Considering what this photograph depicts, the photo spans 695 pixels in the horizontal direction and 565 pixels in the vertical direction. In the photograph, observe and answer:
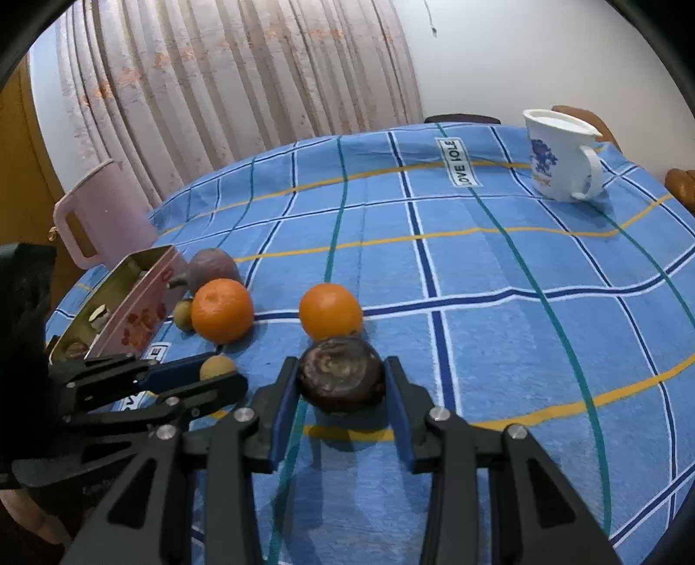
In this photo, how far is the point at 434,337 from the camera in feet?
0.47

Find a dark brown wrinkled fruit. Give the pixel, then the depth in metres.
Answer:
(342, 370), 0.107 metres

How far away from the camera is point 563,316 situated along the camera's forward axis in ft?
0.40

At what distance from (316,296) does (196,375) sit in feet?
0.31

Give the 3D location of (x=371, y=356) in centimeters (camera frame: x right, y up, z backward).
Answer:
(1.4, -2.5, -11.1)

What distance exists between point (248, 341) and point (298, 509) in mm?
118

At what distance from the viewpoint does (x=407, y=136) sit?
311mm

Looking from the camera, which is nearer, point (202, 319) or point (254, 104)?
point (202, 319)

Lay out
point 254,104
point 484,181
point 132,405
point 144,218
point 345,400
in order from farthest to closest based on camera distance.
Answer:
point 254,104 → point 144,218 → point 484,181 → point 132,405 → point 345,400

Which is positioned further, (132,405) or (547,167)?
(547,167)

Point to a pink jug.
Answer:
[104,213]

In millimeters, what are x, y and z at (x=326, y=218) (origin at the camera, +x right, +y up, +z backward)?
(-14, 86, -281)

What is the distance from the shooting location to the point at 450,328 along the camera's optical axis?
142mm

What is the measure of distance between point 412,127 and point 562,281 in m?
0.30

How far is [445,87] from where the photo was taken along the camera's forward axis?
167.9cm

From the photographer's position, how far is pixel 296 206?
33.0 cm

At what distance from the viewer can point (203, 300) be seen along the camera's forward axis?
166 mm

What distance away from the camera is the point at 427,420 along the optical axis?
74mm

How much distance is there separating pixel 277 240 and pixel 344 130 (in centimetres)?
158.3
